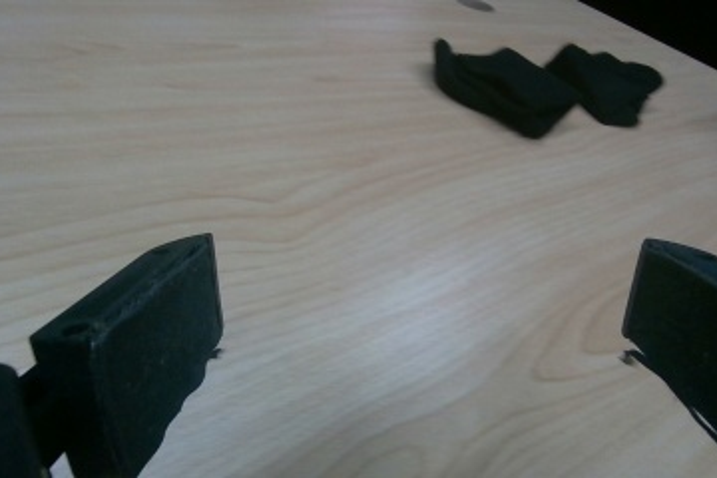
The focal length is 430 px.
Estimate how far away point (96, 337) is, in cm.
5.6
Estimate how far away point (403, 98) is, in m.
0.293
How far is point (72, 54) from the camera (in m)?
0.246
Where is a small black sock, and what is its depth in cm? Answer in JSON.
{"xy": [498, 84], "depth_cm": 28.5}
